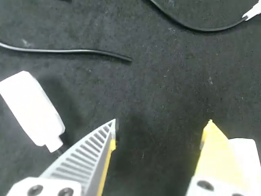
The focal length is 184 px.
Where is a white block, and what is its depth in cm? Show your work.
Position in the image: (32, 108)
Edge pixels: (11, 75), (58, 148)
Span in pixels = √((58 - 11)² + (148 - 75)²) = 87 px
Actual span ≈ 6.0 cm
Depth = focal length · actual span / span in pixels = 184 · 6.0 / 87 = 12.7 cm
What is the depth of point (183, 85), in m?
0.18
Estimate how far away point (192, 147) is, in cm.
17.4
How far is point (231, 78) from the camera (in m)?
0.19
